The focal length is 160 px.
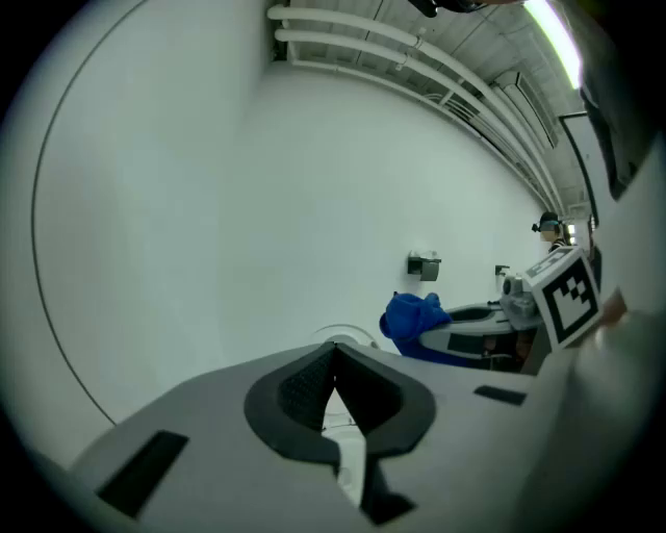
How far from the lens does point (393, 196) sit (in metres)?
0.828

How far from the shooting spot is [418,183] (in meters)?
0.856

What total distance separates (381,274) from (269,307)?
0.604 m

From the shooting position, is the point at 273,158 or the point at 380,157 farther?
the point at 380,157

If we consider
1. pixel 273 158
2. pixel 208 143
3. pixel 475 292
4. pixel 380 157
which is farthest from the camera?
pixel 475 292

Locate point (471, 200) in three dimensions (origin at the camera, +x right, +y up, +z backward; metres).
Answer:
(1.105, 0.526, -0.959)

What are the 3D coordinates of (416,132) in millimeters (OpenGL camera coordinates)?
(598, 961, -848)

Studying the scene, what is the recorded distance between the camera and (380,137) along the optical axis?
79.3cm

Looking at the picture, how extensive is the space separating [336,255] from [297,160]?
53.1 cm

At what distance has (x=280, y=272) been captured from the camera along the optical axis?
2.367 ft

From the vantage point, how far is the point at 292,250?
0.729 metres

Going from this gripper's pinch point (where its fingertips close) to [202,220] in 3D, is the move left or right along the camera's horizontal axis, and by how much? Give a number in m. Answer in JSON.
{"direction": "left", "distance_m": 0.525}

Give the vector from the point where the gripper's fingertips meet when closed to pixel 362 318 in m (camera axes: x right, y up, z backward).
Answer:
(0.149, -0.227, -0.704)

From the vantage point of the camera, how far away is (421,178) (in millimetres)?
860

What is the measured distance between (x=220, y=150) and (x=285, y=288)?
2.389 ft

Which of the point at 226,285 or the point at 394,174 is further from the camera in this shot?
the point at 394,174

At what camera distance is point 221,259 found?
0.655m

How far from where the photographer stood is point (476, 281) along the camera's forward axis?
100.7cm

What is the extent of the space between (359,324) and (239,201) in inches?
34.34

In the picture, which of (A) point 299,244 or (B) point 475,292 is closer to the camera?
(A) point 299,244

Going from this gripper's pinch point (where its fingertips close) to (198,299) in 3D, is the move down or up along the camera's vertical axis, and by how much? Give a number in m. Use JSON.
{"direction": "down", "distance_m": 0.085}

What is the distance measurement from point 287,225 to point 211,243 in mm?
355

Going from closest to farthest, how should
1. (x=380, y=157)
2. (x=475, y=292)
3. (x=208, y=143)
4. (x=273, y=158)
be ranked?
(x=208, y=143)
(x=273, y=158)
(x=380, y=157)
(x=475, y=292)

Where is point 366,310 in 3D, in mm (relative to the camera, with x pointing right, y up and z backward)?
(179, -241, -818)

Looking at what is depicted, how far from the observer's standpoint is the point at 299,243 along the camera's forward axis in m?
0.733

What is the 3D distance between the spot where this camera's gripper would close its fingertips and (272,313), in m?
0.706

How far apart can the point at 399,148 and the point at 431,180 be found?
30.1cm
